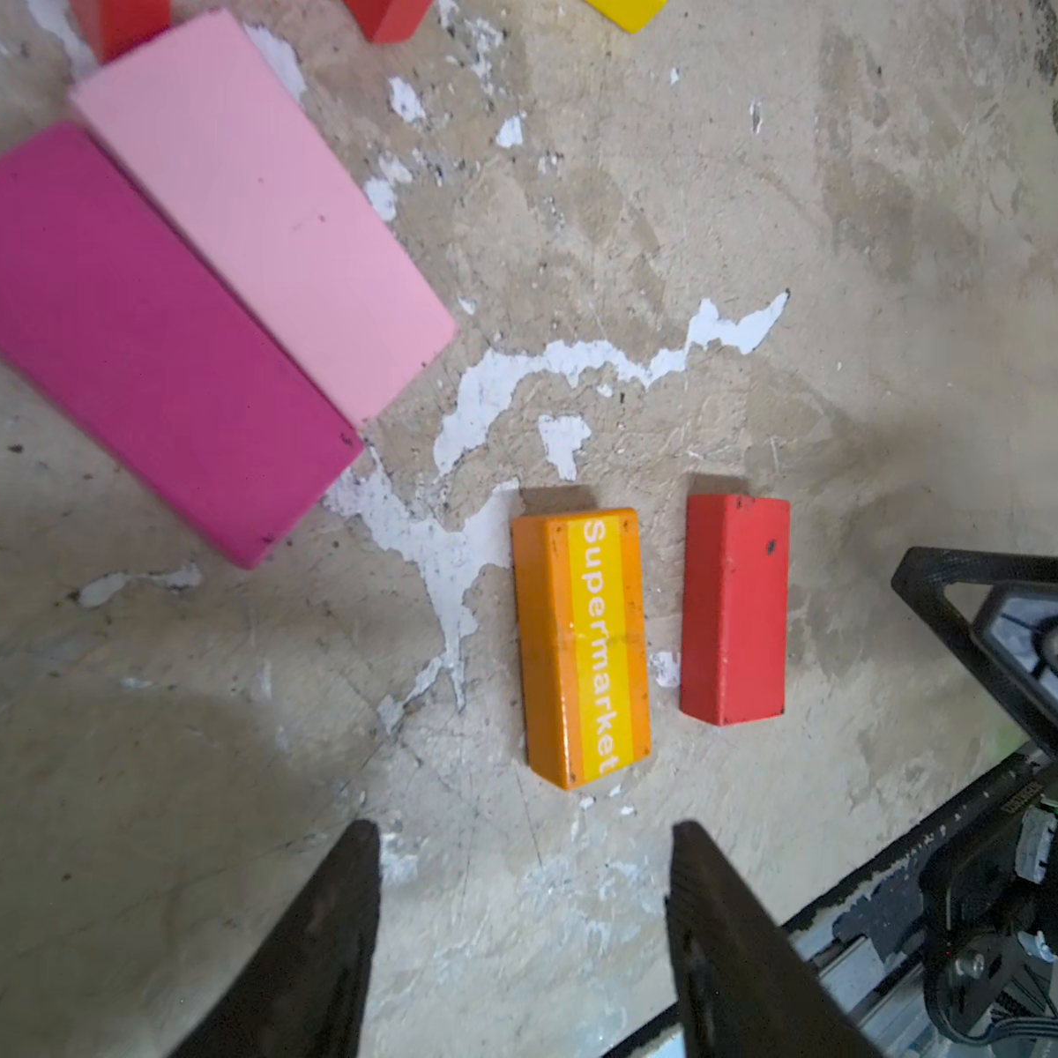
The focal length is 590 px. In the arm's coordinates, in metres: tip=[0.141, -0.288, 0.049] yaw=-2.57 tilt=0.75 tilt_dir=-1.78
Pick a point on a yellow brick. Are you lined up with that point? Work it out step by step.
Yellow brick: at (577, 553)
Where the gripper would land, going straight down: (413, 781)
Error right in the image ≈ 0.032 m
Error up in the image ≈ 0.046 m
Image right, in the arm's axes = (cos(yaw), sin(yaw)) = (cos(-2.57), sin(-2.57)) = (-0.841, -0.541)
Image up, in the arm's axes = (-sin(yaw), cos(yaw)) = (0.541, -0.841)
Move = error right × image right + error up × image up = 0.032 × (-0.841, -0.541) + 0.046 × (0.541, -0.841) = (-0.002, -0.056) m
Target = tip + move = (0.141, -0.288) + (-0.002, -0.056) = (0.139, -0.344) m
Distance to move = √((-0.002)² + (-0.056)²) = 0.056 m
Lined up (within 0.02 m)? 0.056 ≥ 0.02, so no
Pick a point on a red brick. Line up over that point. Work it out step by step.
Red brick: at (736, 526)
Where the gripper would land, going straight down: (413, 781)
Error right in the image ≈ 0.087 m
Error up in the image ≈ 0.052 m
Image right, in the arm's axes = (cos(yaw), sin(yaw)) = (cos(-2.57), sin(-2.57)) = (-0.841, -0.541)
Image up, in the arm's axes = (-sin(yaw), cos(yaw)) = (0.541, -0.841)
Move = error right × image right + error up × image up = 0.087 × (-0.841, -0.541) + 0.052 × (0.541, -0.841) = (-0.045, -0.091) m
Target = tip + move = (0.141, -0.288) + (-0.045, -0.091) = (0.096, -0.379) m
Distance to move = √((-0.045)² + (-0.091)²) = 0.102 m
Lined up before moving (within 0.02 m)? 0.102 ≥ 0.02, so no
